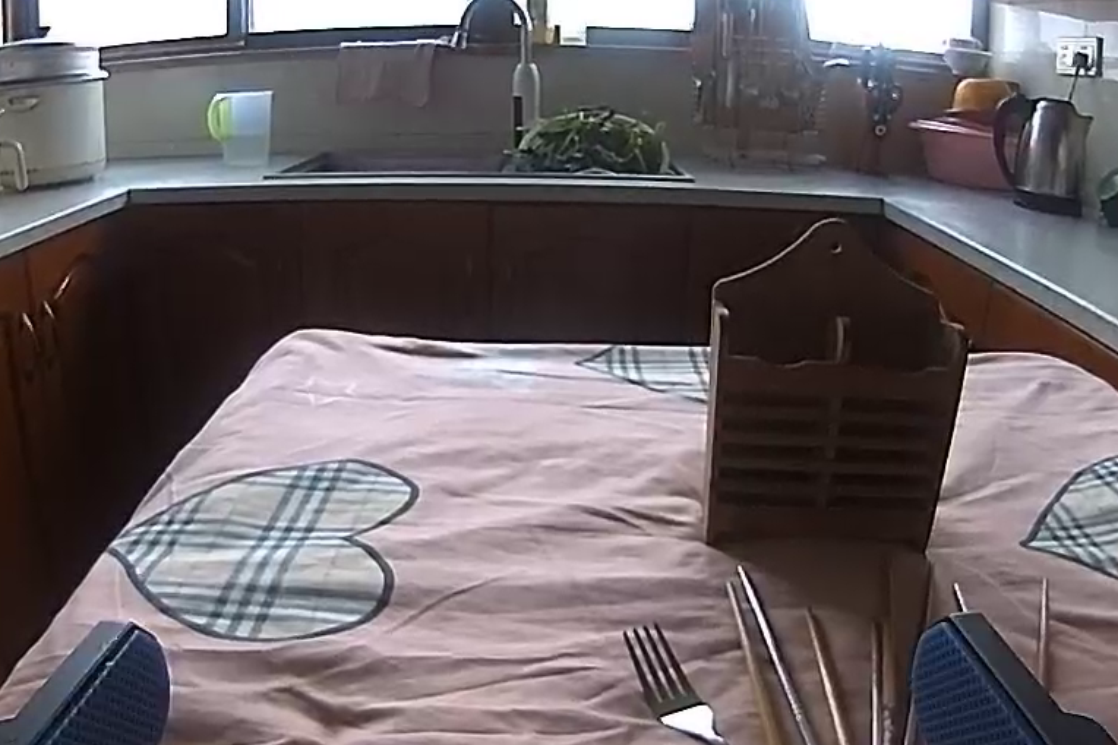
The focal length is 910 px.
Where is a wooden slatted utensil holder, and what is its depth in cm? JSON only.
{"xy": [834, 362], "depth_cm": 47.8}
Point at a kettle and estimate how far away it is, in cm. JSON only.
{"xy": [1036, 130], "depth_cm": 151.8}
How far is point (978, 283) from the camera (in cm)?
116.0
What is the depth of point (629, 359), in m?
0.82
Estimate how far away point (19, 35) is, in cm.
213.6
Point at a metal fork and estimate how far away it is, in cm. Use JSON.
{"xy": [663, 679], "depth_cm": 39.5}
